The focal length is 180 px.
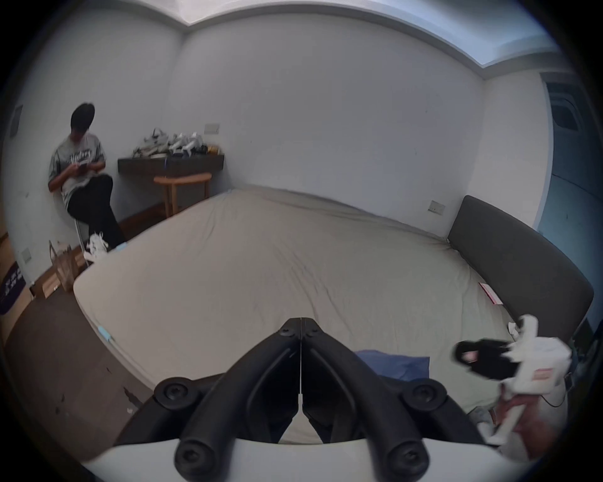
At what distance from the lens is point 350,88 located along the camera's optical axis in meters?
1.021

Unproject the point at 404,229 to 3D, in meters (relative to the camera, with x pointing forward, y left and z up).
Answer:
(1.275, -0.821, 0.098)

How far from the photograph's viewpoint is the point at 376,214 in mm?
1455

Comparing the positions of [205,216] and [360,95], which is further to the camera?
[360,95]

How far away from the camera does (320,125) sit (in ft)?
3.960

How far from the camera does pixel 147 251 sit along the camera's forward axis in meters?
0.480

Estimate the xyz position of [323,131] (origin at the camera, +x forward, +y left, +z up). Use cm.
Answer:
(122.4, -17.2, 86.6)

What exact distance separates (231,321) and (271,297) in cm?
13.3

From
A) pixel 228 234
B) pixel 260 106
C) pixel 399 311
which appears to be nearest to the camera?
pixel 399 311

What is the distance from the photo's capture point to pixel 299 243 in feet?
2.469

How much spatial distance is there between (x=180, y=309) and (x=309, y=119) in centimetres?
145.8

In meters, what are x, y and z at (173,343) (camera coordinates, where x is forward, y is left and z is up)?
(0.270, 0.268, -0.213)

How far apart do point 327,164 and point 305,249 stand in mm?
923

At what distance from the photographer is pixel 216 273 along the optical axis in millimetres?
492

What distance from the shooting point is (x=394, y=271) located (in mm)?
705

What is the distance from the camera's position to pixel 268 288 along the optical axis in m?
0.490

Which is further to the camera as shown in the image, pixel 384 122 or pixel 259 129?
pixel 259 129

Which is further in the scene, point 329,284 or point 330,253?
point 330,253

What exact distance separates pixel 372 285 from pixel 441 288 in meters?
0.412

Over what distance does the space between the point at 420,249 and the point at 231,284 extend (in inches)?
44.02

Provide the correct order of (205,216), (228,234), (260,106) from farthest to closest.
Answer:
(260,106) → (205,216) → (228,234)

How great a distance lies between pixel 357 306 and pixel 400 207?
1232 millimetres

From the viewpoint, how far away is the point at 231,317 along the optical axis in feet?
1.237
